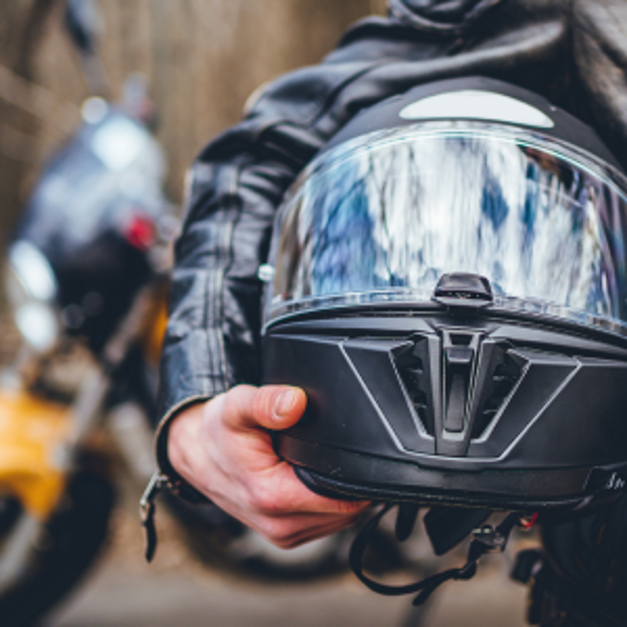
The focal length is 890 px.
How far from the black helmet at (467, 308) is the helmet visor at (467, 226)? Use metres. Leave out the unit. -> 0.062
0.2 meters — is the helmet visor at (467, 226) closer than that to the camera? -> No.
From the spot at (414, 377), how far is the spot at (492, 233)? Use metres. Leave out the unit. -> 0.106
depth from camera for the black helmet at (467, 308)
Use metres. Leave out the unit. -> 0.542
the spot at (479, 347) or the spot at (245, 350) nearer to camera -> spot at (479, 347)
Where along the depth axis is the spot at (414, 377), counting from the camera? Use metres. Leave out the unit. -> 0.560
